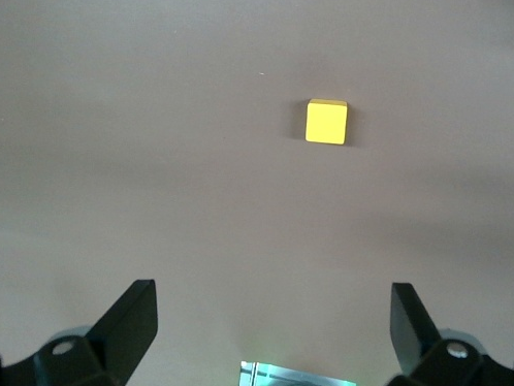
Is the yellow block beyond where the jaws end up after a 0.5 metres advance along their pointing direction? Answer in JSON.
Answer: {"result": false}
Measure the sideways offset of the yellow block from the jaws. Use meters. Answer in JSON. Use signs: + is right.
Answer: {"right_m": 0.044}
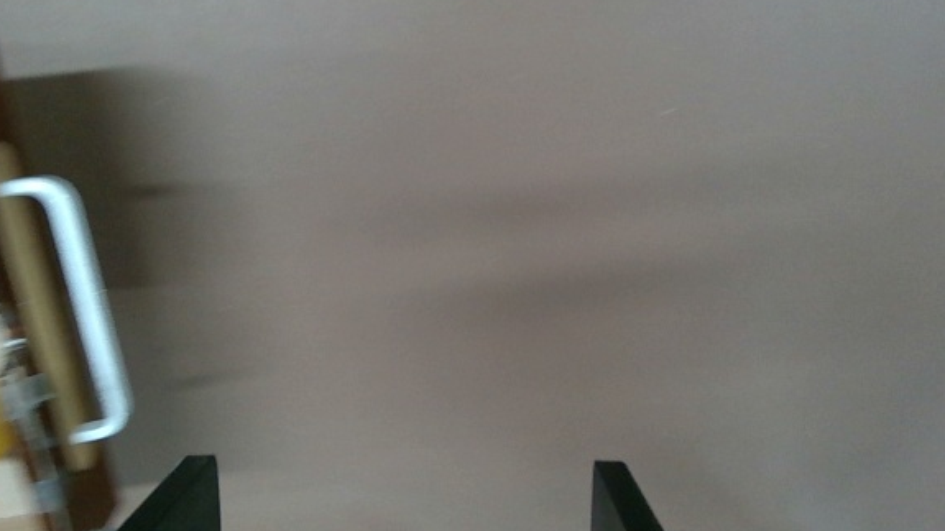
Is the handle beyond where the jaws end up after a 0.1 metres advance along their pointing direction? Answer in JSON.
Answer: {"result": true}
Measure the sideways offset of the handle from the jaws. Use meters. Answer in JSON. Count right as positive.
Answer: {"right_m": -0.211}
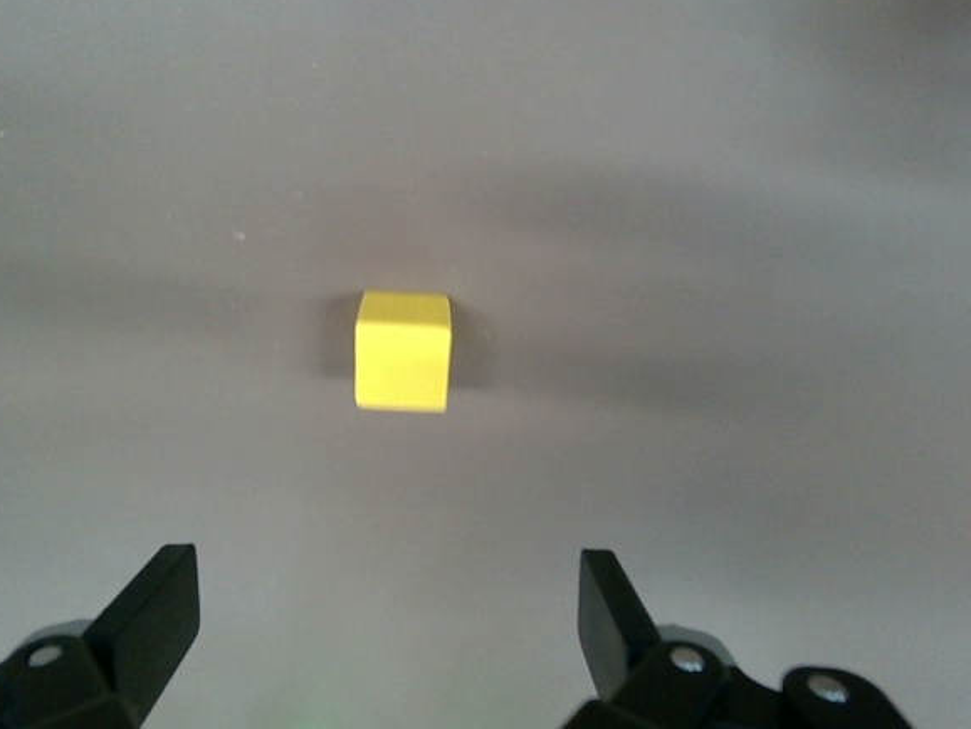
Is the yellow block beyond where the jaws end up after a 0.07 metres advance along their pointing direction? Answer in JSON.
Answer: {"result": true}
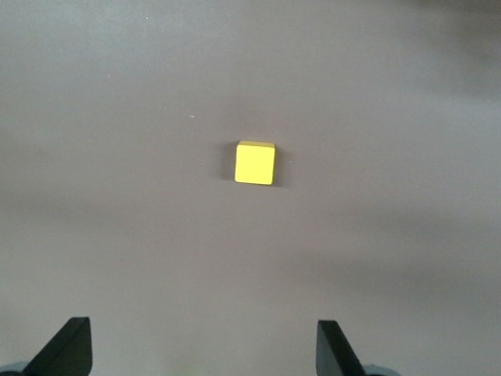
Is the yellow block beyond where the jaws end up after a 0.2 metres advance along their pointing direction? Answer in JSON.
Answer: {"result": true}
